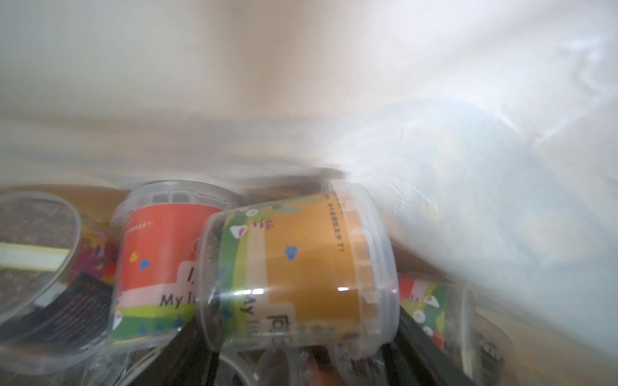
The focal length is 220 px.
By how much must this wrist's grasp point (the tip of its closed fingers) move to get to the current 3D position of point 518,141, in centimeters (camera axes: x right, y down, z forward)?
(6.2, -6.3, -3.3)

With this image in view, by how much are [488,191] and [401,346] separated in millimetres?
61

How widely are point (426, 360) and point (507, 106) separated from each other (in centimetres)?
7.0

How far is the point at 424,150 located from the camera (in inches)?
3.15

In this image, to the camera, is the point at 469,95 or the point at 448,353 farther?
the point at 448,353

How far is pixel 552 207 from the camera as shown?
0.225 ft

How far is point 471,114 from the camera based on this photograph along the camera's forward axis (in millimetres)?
63

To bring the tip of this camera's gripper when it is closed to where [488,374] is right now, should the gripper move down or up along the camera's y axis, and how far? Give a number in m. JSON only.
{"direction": "down", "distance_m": 0.054}

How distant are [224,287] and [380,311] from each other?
0.05 m

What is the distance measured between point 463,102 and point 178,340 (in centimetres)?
11.1

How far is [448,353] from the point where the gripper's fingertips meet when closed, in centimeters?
8.1

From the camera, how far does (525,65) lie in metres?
0.05

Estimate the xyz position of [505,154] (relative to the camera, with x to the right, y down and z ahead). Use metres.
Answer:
(0.063, -0.009, 0.067)

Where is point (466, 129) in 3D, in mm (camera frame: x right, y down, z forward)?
(51, -17, 67)

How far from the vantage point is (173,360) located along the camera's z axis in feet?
0.21

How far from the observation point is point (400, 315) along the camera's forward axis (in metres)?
0.08

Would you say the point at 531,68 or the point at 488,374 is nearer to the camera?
the point at 531,68

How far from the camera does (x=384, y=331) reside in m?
0.07

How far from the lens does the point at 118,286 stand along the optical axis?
11.2 cm

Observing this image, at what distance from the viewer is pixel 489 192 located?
0.257 feet

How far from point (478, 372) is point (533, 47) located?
0.474 feet

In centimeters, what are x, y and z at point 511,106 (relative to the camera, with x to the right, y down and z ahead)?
(5.6, -2.0, 5.7)

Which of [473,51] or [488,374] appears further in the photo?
[488,374]
